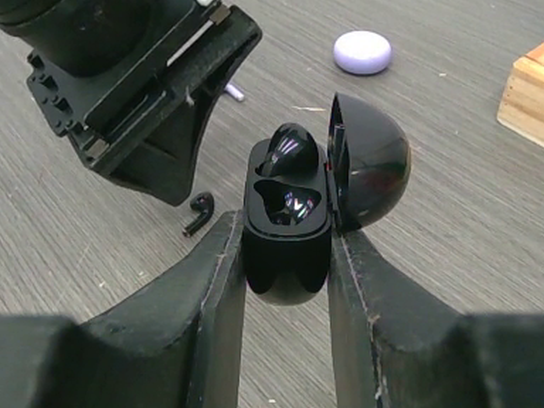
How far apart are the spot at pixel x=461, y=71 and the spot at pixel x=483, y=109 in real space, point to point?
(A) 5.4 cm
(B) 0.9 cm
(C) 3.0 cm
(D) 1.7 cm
(A) 5.4 cm
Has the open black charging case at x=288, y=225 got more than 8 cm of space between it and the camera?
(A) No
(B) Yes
(B) Yes
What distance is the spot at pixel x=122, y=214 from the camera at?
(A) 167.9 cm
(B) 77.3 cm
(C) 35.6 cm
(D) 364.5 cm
(C) 35.6 cm
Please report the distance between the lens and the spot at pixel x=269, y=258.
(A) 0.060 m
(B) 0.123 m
(B) 0.123 m
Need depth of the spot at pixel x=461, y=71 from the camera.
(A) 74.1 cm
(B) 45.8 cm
(B) 45.8 cm
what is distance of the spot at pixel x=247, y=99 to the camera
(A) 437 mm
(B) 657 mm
(A) 437 mm
